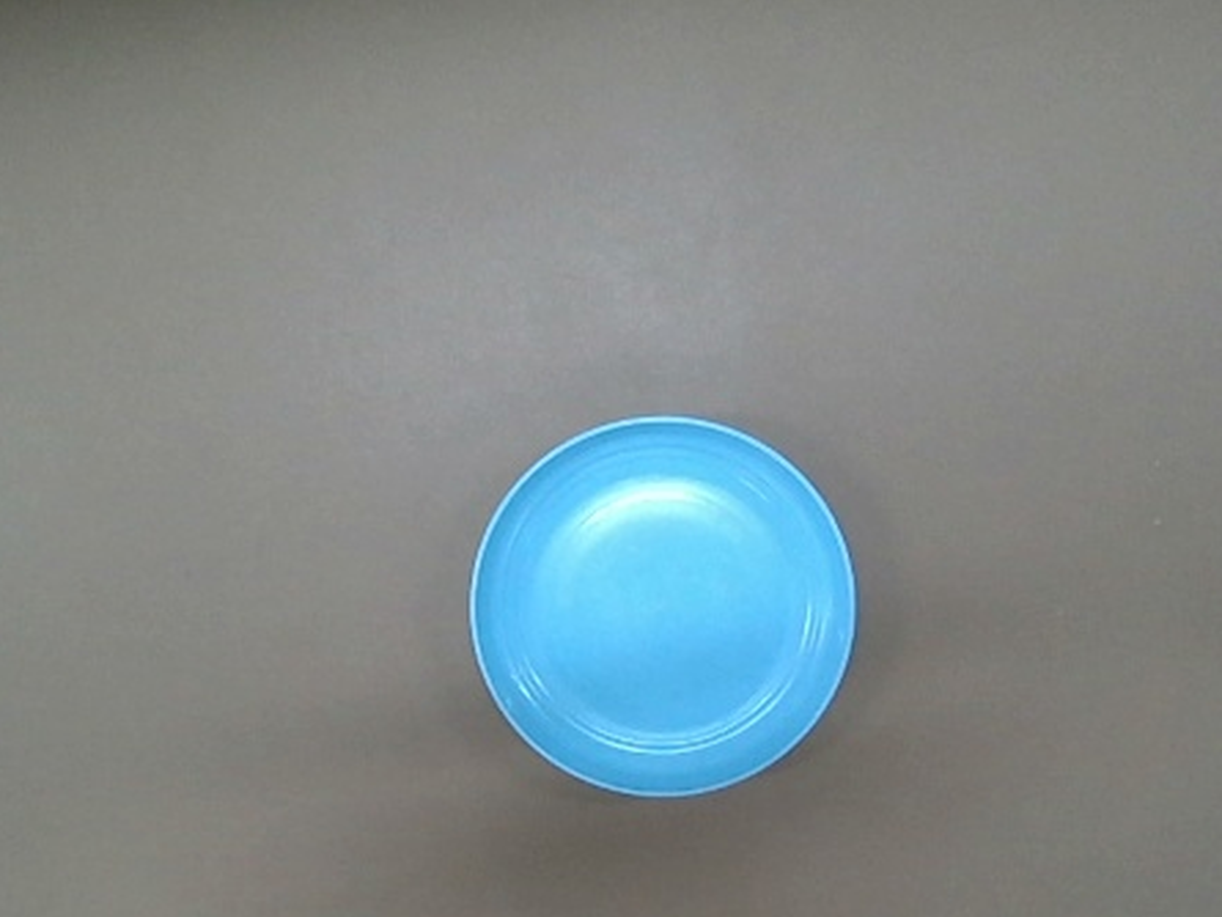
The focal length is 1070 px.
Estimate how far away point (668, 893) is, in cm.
58.9
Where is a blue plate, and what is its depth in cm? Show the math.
Location: (660, 602)
Opposite edges: (470, 606), (855, 606)
Apparent size = 855 - 470 = 385 px
Physical size ≈ 19.7 cm
Depth = focal length · physical size / apparent size = 1070 · 19.7 / 385 = 54.8 cm
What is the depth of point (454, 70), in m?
0.54
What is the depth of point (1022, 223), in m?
0.54
